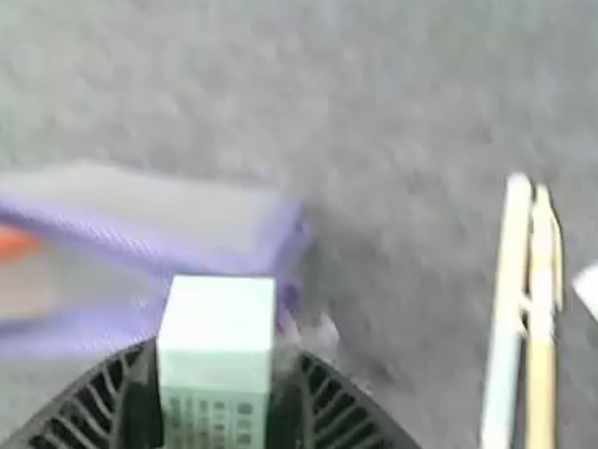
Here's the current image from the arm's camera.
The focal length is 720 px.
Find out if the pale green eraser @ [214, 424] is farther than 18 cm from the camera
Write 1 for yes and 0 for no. 0
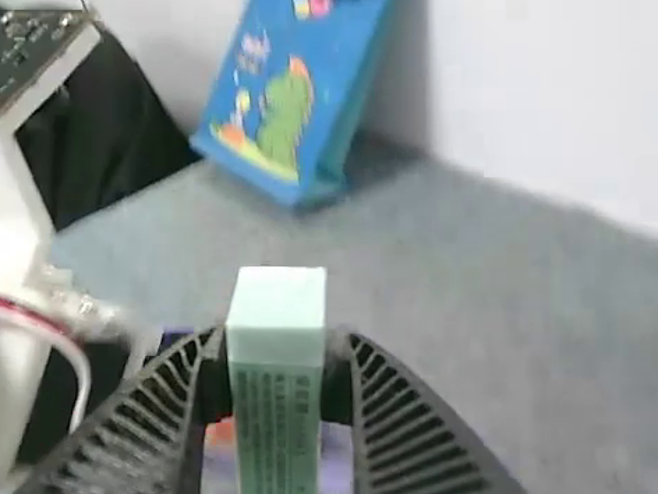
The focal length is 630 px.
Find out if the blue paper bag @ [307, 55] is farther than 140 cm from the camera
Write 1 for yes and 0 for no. 0
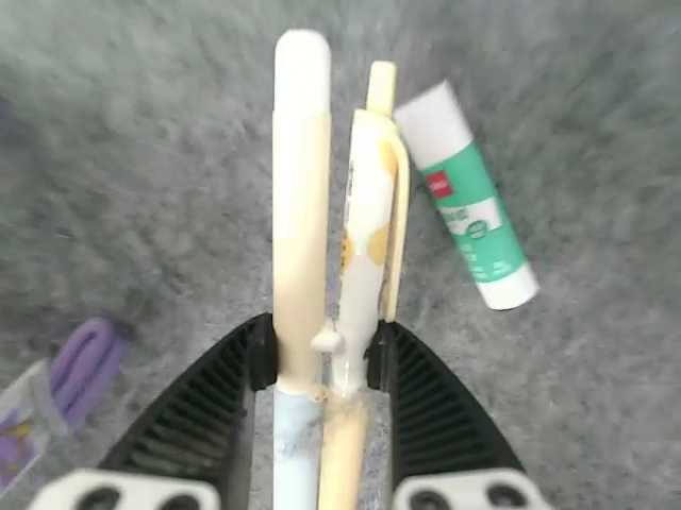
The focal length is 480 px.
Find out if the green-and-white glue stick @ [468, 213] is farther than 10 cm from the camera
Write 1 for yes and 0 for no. 1
